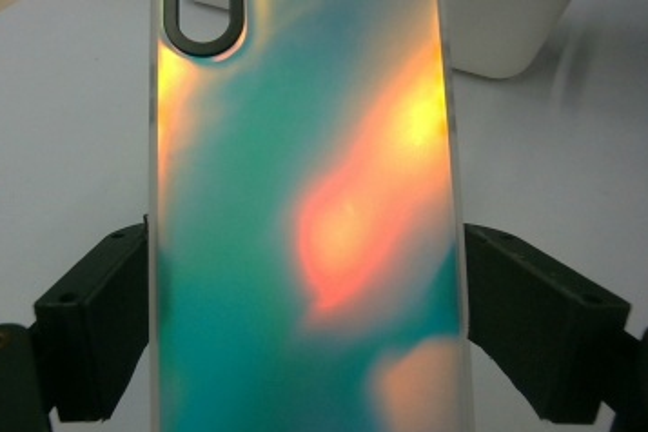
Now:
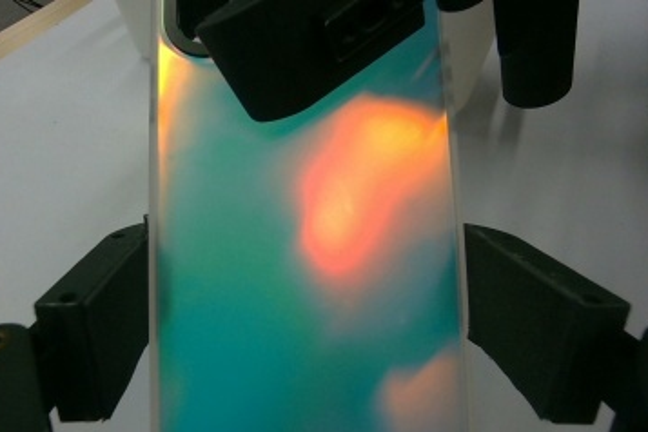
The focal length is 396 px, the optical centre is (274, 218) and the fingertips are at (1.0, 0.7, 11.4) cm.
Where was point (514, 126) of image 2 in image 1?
[577, 87]
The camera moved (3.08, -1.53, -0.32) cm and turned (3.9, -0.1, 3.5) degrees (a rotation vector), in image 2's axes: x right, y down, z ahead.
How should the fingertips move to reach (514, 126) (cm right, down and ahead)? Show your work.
In image 1: (577, 87)
Lens distortion: small
Without the rotation = (577, 87) rotated by (-3.9, 0.1, -3.5) degrees = (564, 98)
Disparity in x = 564 - 514 = 50 px
Pixels from centre = 564 - 274 = 290 px
Depth = (focal length * move right - pixels from centre * move ahead) / disparity = (396 * 3.08 - 290 * (-0.32)) / 50 = (1219.68 - (-92.8)) / 50 = 1312.48 / 50 = 26.2 cm
Right of the camera ≈ 16.1 cm
Down from the camera ≈ -6.2 cm
From the fingertips = (right, down, depth) - fingertips = (16.1, -6.2, 26.2) - (1.0, 0.7, 11.4) = (15.1, -6.9, 14.8) cm
Between the fingers? no
